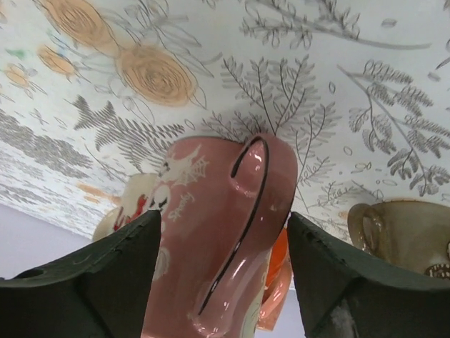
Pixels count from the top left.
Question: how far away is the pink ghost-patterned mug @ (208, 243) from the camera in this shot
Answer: 15 cm

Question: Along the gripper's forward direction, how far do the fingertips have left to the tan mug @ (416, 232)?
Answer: 1 cm

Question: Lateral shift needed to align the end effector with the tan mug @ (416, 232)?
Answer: right by 12 cm

